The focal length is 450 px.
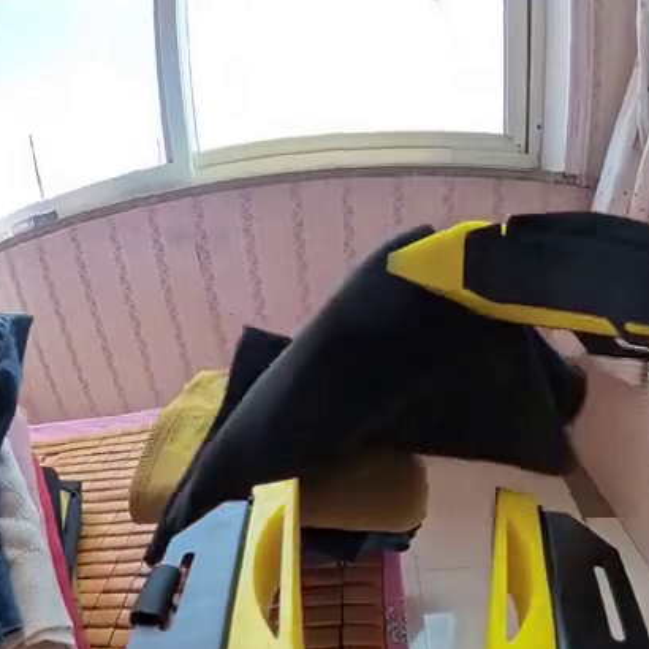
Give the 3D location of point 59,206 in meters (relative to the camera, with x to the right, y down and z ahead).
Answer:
(-0.847, -0.433, 1.355)

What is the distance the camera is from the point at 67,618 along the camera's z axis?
0.284m

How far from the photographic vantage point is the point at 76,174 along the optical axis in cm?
134.1

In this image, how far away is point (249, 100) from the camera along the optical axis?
1260mm

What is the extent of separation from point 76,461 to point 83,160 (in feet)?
3.485

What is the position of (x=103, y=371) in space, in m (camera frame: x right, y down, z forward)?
(-0.693, 0.104, 1.342)

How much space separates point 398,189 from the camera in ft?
3.791

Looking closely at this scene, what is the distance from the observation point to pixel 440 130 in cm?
127.1

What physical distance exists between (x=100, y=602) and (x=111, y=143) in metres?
1.324

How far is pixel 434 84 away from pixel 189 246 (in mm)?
808

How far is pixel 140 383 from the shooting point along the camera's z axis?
4.411ft

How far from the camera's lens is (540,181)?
1106mm

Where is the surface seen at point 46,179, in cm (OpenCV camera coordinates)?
(-90.0, -53.3, 134.9)

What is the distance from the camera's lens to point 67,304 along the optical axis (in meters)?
1.301

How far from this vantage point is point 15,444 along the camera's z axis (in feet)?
1.286

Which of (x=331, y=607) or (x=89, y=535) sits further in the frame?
(x=89, y=535)

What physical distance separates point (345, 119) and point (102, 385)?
1.063m

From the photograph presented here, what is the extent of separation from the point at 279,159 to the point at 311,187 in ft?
0.620

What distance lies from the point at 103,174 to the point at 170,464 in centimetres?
122.0
